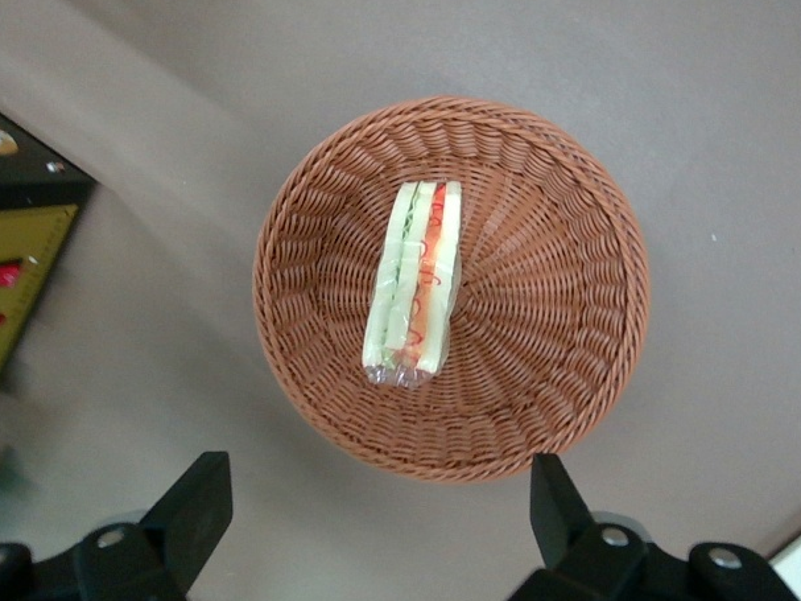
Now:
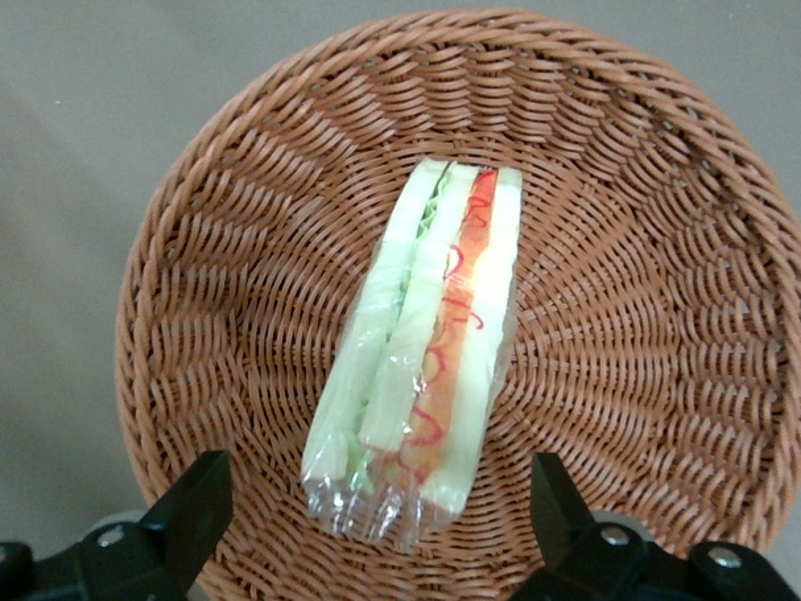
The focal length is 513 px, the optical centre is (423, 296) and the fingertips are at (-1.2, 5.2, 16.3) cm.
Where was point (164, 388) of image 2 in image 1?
[285, 339]
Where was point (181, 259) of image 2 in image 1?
[279, 267]
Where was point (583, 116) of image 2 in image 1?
[492, 143]
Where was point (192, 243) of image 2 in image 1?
[283, 257]
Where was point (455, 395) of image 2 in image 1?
[428, 320]
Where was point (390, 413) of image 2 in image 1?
[396, 333]
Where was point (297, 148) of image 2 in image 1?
[330, 191]
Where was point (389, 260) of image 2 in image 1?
[389, 256]
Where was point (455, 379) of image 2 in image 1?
[427, 313]
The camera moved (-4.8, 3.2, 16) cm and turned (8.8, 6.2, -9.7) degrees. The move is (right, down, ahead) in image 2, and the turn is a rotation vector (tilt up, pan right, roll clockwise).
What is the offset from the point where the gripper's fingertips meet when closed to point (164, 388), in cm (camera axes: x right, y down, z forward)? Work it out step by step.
Match in image 1: (285, 339)
Lens distortion: small
Without the rotation = (285, 339) rotated by (-8.8, -6.2, 9.7) degrees = (207, 392)
Parallax in x = 207 - 164 = 43 px
Pixels from centre = 207 - 423 = -216 px
Depth = (focal length × move right - pixels from centre × move ahead) / parallax = (513 × (-4.8) - (-216) × 16) / 43 = (-2462.4 - (-3456)) / 43 = 993.6 / 43 = 23.1 cm
Right of the camera = (x - centre x) × depth / focal length = (164 - 423) × 23.1 / 513 = -11.7 cm
Down from the camera = (y - centre y) × depth / focal length = (388 - 296) × 23.1 / 513 = 4.1 cm
From the fingertips = (right, down, depth) - fingertips = (-11.7, 4.1, 23.1) - (-1.2, 5.2, 16.3) = (-10.5, -1.1, 6.8) cm
Is that point where the fingertips would close? no
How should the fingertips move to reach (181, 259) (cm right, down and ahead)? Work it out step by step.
Match in image 1: (279, 267)
Lens distortion: small
Without the rotation = (279, 267) rotated by (-8.8, -6.2, 9.7) degrees = (218, 316)
Parallax in y = 316 - 259 = 57 px
Pixels from centre = 316 - 296 = 20 px
Depth = (focal length × move down - pixels from centre × move ahead) / parallax = (513 × 3.2 - 20 × 16) / 57 = (1641.6 - 320) / 57 = 1321.6 / 57 = 23.2 cm
Right of the camera = (x - centre x) × depth / focal length = (181 - 423) × 23.2 / 513 = -10.9 cm
Down from the camera = (y - centre y) × depth / focal length = (259 - 296) × 23.2 / 513 = -1.7 cm
From the fingertips = (right, down, depth) - fingertips = (-10.9, -1.7, 23.2) - (-1.2, 5.2, 16.3) = (-9.7, -6.9, 6.9) cm
Is that point where the fingertips would close? no
